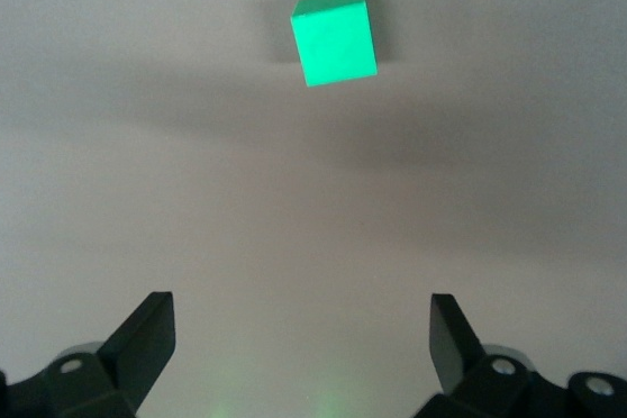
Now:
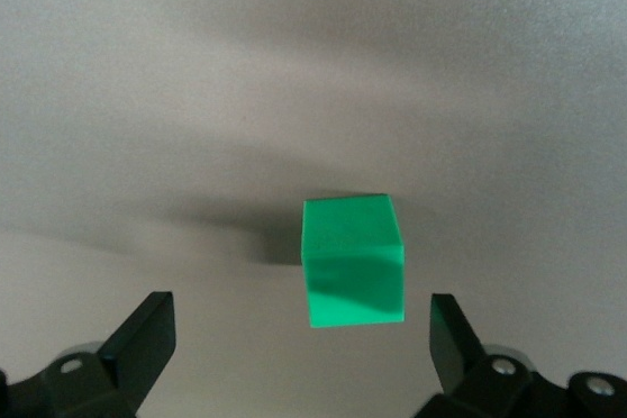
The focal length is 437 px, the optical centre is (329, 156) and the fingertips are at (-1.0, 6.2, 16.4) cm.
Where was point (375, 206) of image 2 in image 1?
out of view
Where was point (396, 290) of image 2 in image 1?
[367, 43]
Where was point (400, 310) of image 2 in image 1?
[373, 62]
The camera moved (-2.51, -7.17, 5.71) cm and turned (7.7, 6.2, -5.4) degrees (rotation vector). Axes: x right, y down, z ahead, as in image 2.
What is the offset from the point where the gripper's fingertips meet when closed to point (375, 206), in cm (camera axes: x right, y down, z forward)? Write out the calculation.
Same point in image 1: out of view, so can't triangulate
Estimated depth ≈ 17.0 cm
Right of the camera = (x − centre x) × depth ÷ focal length = (375 − 329) × 17.0 ÷ 437 = 1.8 cm
Down from the camera = (y − centre y) × depth ÷ focal length = (206 − 156) × 17.0 ÷ 437 = 1.9 cm
Offset = (right, down, depth) − fingertips = (1.8, 1.9, 17.0) − (-1.0, 6.2, 16.4) = (2.8, -4.3, 0.6) cm
Would the fingertips close on that exact spot? no
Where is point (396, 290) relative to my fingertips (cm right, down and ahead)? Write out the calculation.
Same point in image 1: (367, 43)
Lens distortion: small
Corrected for the turn = (367, 43) rotated by (-7.7, -6.2, 5.4) degrees = (327, 106)
Parallax in y = 106 − 290 = -184 px
Pixels from centre = 106 − 156 = -50 px
Depth = (focal length × move down − pixels from centre × move ahead) ÷ parallax = (437 × (-7.17) − (-50) × 5.71) ÷ (-184) = (-3133.29 − (-285.5)) ÷ (-184) = -2847.79 ÷ (-184) = 15.5 cm
Right of the camera = (x − centre x) × depth ÷ focal length = (396 − 329) × 15.5 ÷ 437 = 2.4 cm
Down from the camera = (y − centre y) × depth ÷ focal length = (290 − 156) × 15.5 ÷ 437 = 4.8 cm
Offset = (right, down, depth) − fingertips = (2.4, 4.8, 15.5) − (-1.0, 6.2, 16.4) = (3.4, -1.4, -0.9) cm
Would the fingertips close on that exact spot? maybe
